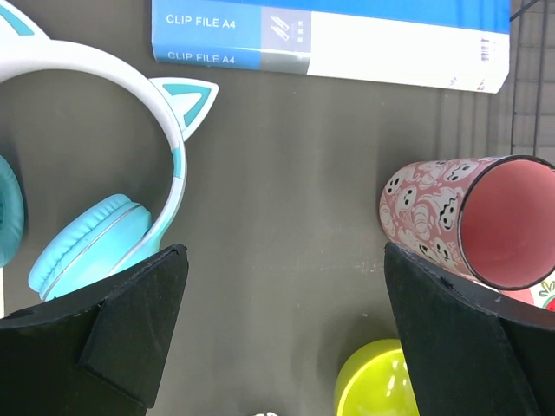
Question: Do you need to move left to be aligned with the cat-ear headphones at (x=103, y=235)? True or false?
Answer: True

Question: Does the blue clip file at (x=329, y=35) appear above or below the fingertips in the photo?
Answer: Above

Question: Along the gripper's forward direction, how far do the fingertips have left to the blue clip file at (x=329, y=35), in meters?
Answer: 0.216 m

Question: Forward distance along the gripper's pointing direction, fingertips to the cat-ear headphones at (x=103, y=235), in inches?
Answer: 1.8 in

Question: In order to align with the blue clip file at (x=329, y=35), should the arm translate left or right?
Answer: Right

